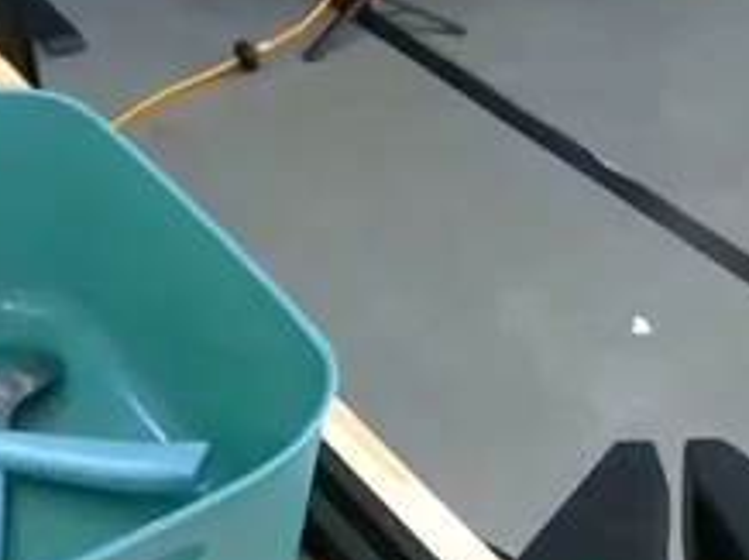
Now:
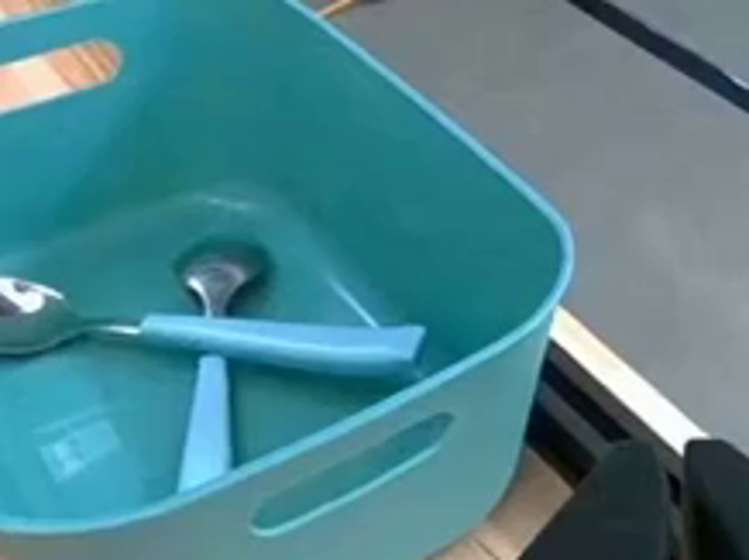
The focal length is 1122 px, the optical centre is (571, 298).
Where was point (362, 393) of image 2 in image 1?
[142, 509]
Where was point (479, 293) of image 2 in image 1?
[258, 410]
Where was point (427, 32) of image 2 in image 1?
[296, 107]
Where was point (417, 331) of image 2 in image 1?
[200, 447]
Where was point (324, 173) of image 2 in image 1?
[119, 283]
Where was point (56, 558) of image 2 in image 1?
out of view
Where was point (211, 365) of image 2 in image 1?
out of view
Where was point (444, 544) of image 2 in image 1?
out of view
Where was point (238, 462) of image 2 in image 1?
out of view
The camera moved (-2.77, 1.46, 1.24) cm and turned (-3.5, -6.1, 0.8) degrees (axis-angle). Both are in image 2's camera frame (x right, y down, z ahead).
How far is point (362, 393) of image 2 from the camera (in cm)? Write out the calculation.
Same point in image 1: (142, 509)
Lens distortion: small
Without the rotation = (142, 509) rotated by (3.5, 6.1, -0.8) degrees = (280, 438)
Shift in x = 280 − 362 = -82 px
Pixels from centre = 280 − 571 = -291 px
Depth = (focal length × move right − pixels from centre × move ahead) ÷ shift = (1122 × (-2.77) − (-291) × 1.24) ÷ (-82) = (-3107.94 − (-360.84)) ÷ (-82) = -2747.1 ÷ (-82) = 33.5 cm
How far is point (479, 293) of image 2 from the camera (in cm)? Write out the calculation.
Same point in image 1: (258, 410)
Lens distortion: small
Without the rotation = (258, 410) rotated by (3.5, 6.1, -0.8) degrees = (386, 343)
Shift in x = 386 − 479 = -93 px
Pixels from centre = 386 − 571 = -185 px
Depth = (focal length × move right − pixels from centre × move ahead) ÷ shift = (1122 × (-2.77) − (-185) × 1.24) ÷ (-93) = (-3107.94 − (-229.4)) ÷ (-93) = -2878.54 ÷ (-93) = 31.0 cm
